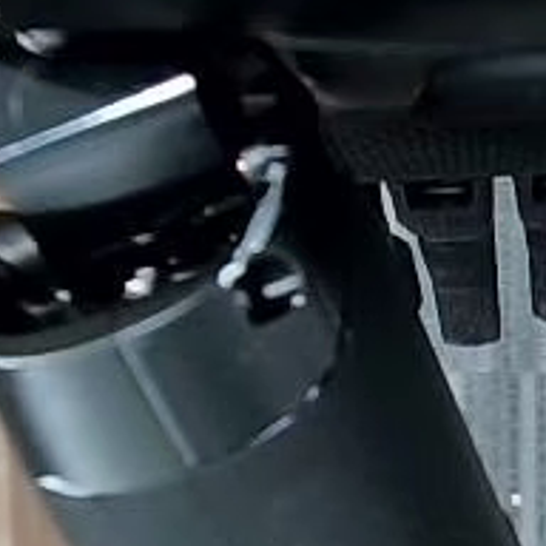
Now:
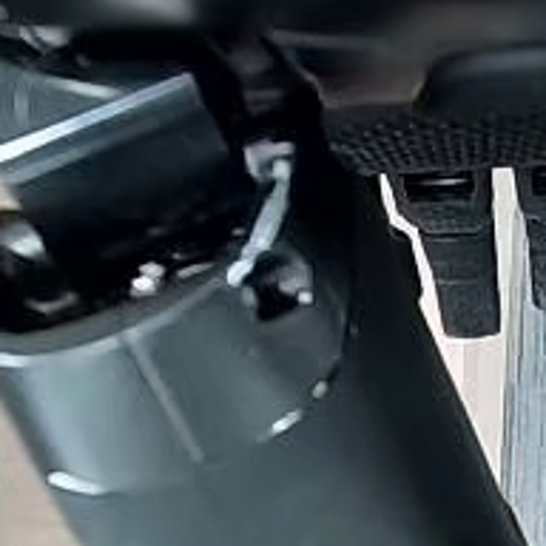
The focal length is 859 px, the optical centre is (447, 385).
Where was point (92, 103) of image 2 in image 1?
moved
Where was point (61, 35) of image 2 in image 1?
on the gripper
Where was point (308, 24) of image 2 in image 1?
on the gripper
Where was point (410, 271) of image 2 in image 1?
on the gripper
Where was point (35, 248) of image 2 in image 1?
on the gripper
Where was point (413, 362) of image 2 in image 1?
on the gripper
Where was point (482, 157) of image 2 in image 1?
on the gripper
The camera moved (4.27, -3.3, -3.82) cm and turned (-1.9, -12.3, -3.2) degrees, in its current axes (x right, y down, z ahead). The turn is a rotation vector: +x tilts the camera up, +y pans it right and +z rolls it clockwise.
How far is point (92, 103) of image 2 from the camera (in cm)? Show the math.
In image 1: it moved, so can't triangulate
Depth by eye ≈ 5.8 cm
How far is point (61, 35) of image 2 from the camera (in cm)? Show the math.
In image 1: it moves with the camera, so can't triangulate
Depth by eye ≈ 5.6 cm
